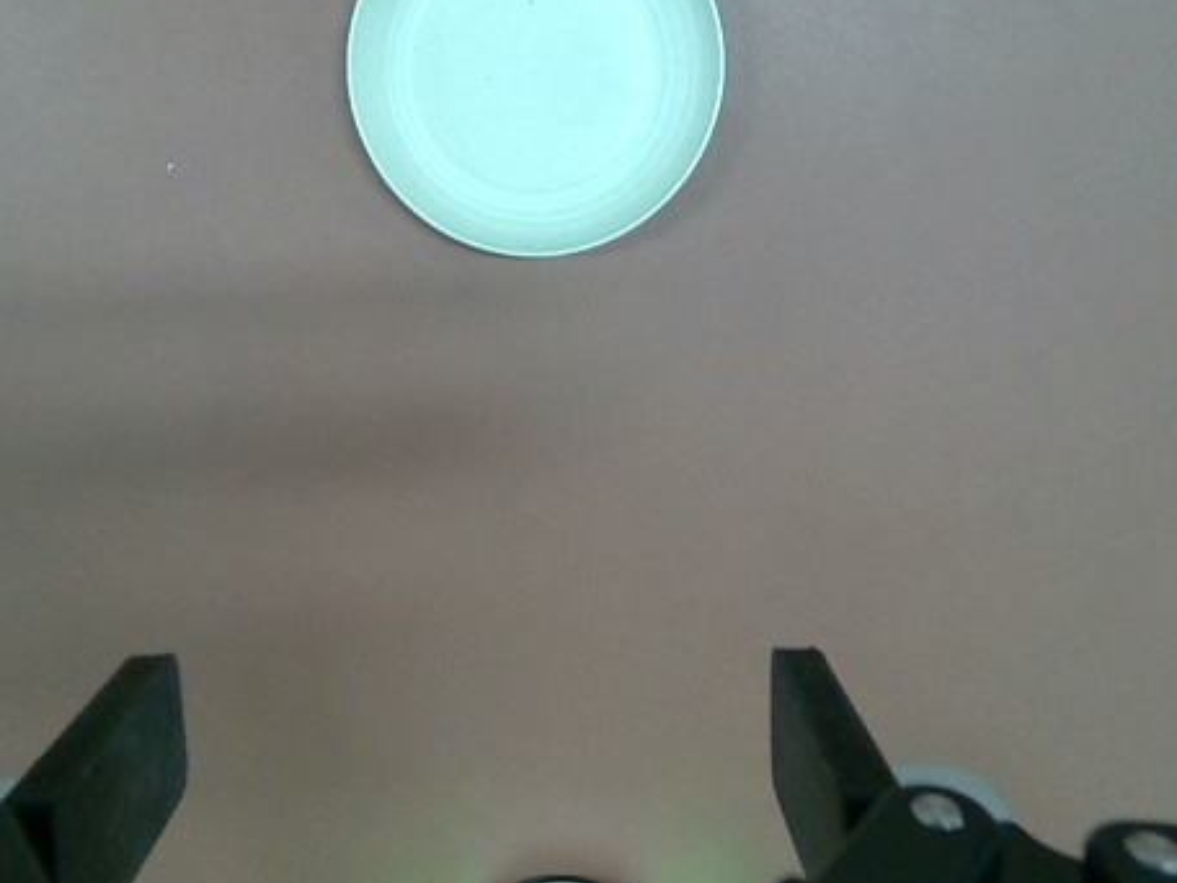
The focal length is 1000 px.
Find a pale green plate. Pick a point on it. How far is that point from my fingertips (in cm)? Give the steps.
Where the fingertips would meet: at (477, 669), depth ≈ 16.4 cm
Pale green plate: at (533, 42), depth ≈ 61.0 cm
Ahead = object depth − fingertip depth = 61.0 − 16.4 = 44.6 cm
Right of the fingertips ≈ 0.5 cm
Down from the fingertips ≈ -22.1 cm
Distance = √(ahead² + right² + down²) = √(44.6² + 0.5² + (-22.1)²) = 49.8 cm
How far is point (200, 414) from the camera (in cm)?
66.3
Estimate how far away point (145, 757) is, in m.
0.135
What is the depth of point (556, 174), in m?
0.621
